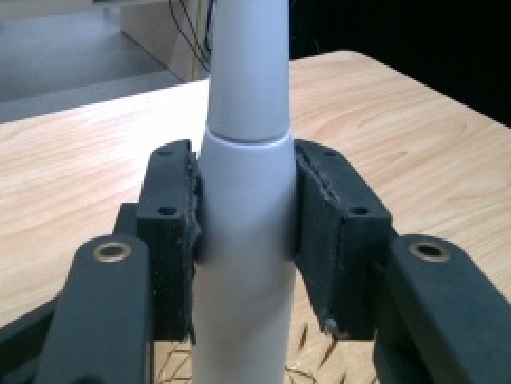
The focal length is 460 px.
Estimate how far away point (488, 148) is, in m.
0.409
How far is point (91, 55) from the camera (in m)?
1.755
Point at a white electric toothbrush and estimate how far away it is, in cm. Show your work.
Location: (248, 171)
Edges: (201, 152), (291, 155)
Size in the image = √((291 - 201)² + (155 - 152)²) = 90 px
Actual size ≈ 1.8 cm
Depth = focal length · actual size / size in the image = 460 · 1.8 / 90 = 9.2 cm
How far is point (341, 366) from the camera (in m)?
0.229
